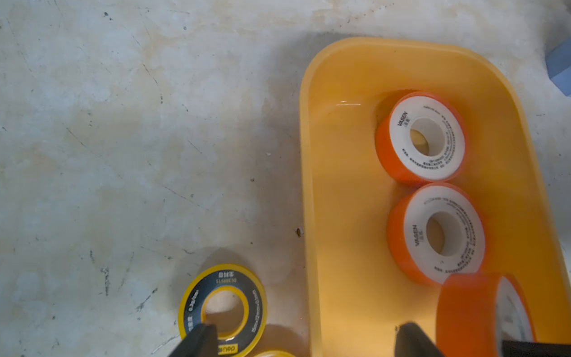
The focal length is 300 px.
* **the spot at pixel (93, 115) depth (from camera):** 23.5 cm
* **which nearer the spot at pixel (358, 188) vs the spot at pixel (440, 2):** The spot at pixel (358, 188)
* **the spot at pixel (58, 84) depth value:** 23.8 cm
